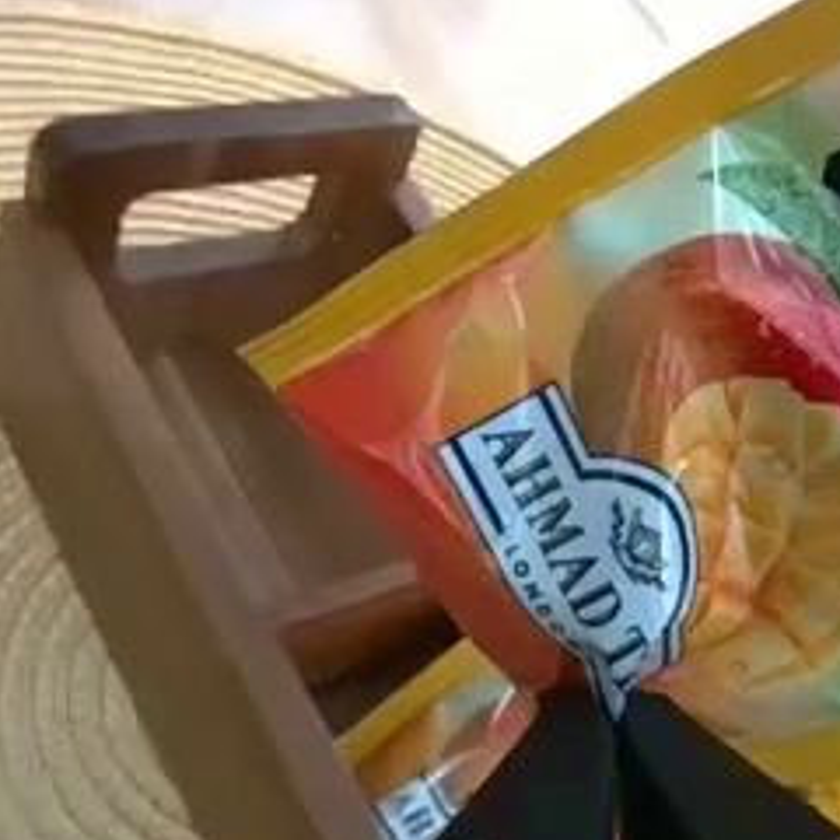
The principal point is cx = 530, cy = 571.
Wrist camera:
Operator: What is the camera-relative position of the white logo, in mm, with the axes x right, y down, z forward?
Robot: [6, 6, 114]
